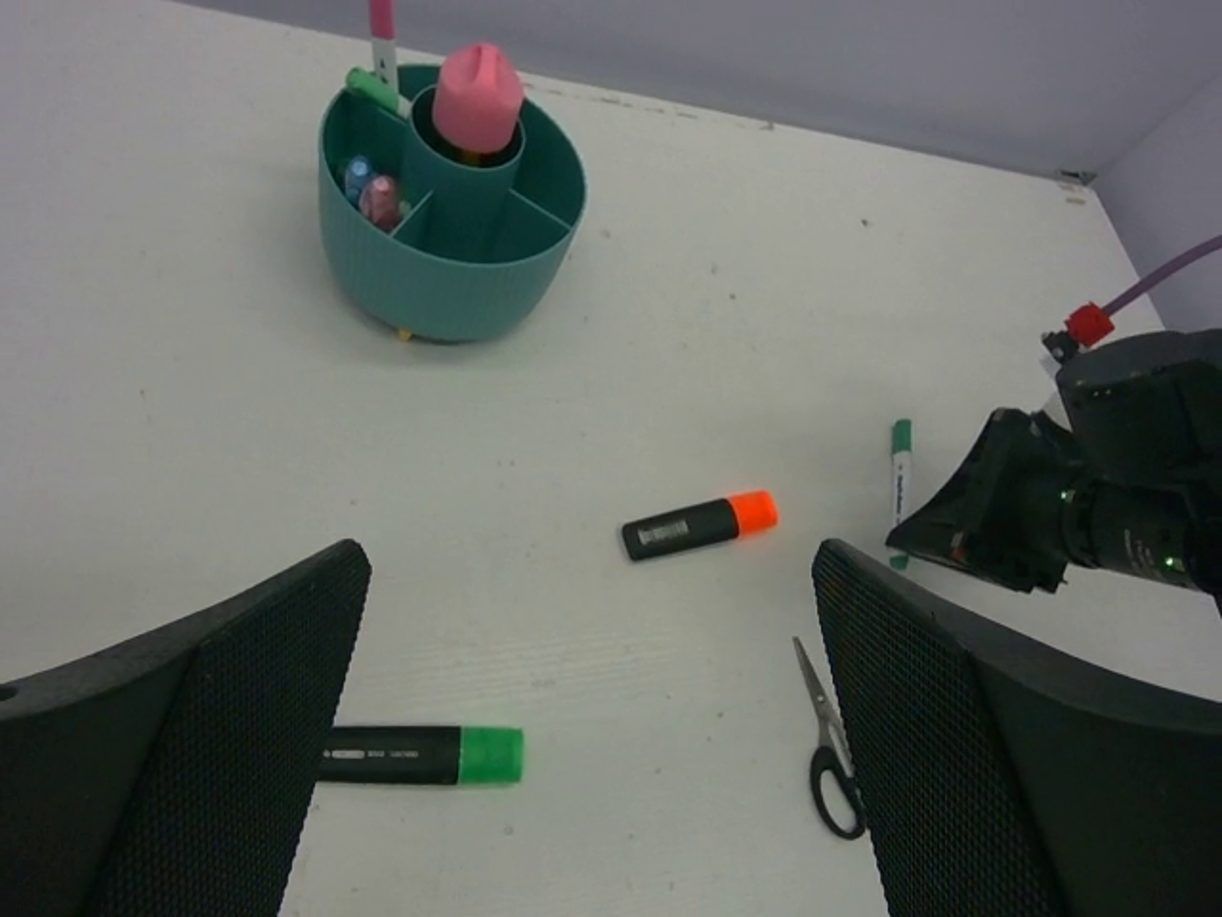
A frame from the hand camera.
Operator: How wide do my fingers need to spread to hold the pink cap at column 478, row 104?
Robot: 4cm
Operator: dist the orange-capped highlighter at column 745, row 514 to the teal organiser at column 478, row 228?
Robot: 24cm
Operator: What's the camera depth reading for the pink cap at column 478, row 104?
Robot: 36cm
